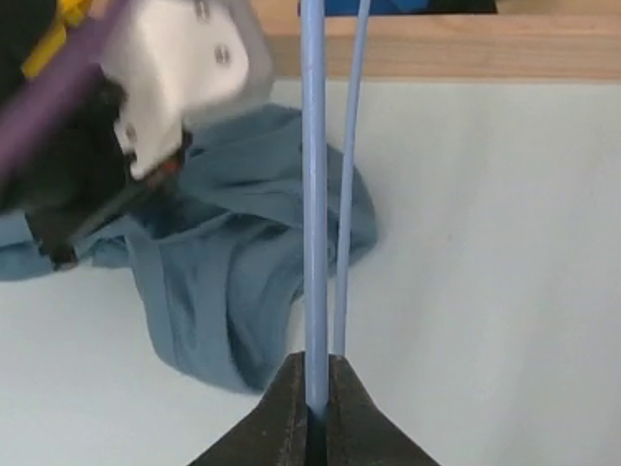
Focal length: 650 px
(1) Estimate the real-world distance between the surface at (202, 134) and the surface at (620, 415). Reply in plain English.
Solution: Best guess: 33.3 cm.
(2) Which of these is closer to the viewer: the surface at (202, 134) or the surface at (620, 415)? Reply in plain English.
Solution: The surface at (620, 415), I think.
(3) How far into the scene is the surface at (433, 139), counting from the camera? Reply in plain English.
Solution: Its depth is about 48.5 cm.
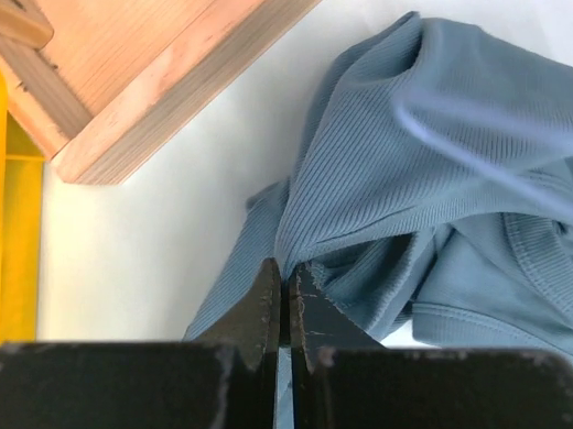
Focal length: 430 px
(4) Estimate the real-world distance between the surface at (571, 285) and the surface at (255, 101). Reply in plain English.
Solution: Best guess: 19.3 cm.
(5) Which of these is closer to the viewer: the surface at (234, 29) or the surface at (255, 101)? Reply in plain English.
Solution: The surface at (234, 29), I think.
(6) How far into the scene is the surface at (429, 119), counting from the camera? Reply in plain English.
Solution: Its depth is about 19.3 cm.
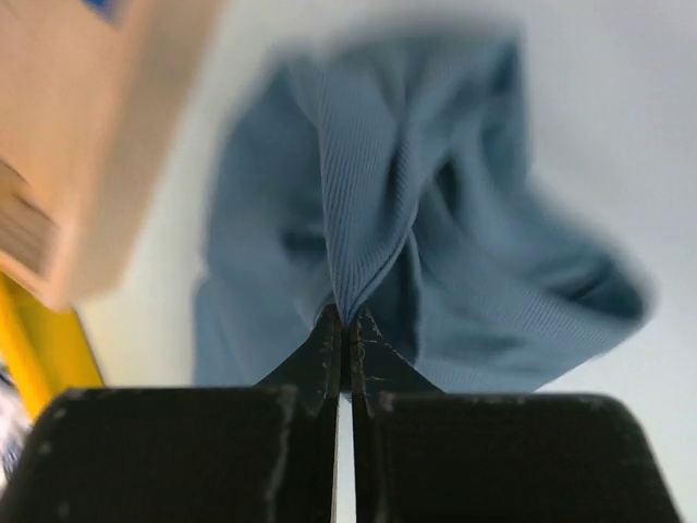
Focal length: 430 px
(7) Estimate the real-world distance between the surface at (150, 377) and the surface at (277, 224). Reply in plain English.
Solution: Best guess: 19.5 cm.
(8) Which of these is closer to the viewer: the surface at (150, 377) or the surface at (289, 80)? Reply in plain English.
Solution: The surface at (289, 80), I think.
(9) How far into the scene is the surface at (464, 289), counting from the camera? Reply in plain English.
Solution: Its depth is about 19.3 cm.
